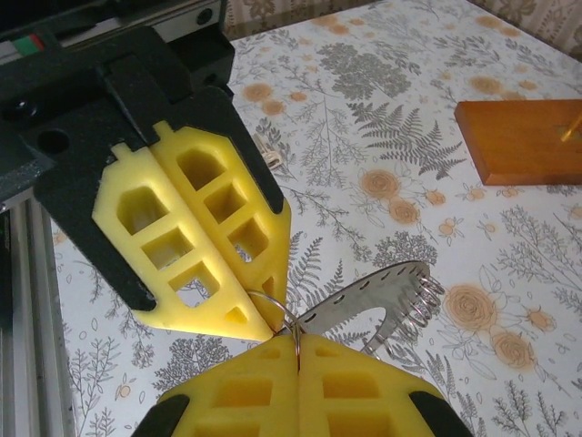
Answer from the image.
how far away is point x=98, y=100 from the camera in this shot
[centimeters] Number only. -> 8.4
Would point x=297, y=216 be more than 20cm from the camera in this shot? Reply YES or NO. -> YES
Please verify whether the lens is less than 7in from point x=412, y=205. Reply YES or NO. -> NO
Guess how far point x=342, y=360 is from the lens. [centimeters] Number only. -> 7.5
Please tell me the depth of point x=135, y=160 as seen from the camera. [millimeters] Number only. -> 83
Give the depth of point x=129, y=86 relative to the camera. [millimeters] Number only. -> 84
